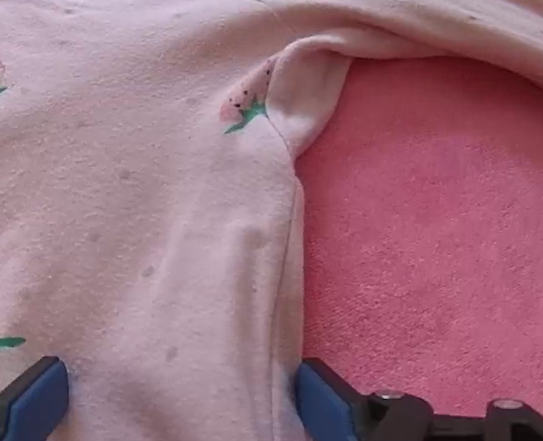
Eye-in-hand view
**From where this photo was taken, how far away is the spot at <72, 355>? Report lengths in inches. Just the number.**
5.6

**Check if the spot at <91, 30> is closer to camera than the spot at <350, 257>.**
no

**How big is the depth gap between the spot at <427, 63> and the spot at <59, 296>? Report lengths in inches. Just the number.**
3.5

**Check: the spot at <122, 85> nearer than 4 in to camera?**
no

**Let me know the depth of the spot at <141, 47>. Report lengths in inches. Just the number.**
8.1

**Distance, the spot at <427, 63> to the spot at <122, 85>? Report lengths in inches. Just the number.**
5.5

